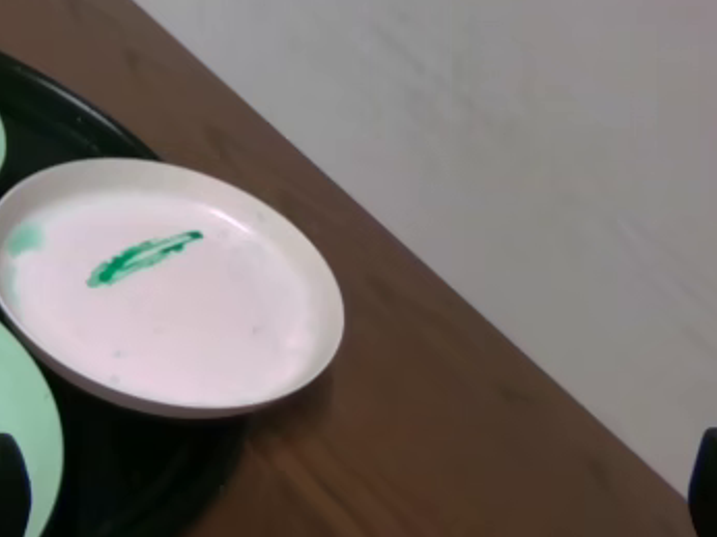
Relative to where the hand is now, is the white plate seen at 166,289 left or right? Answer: left
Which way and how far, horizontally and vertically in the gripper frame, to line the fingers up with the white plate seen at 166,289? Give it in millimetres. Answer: left 99, down 103
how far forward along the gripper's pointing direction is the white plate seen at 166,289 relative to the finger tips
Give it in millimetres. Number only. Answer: 250
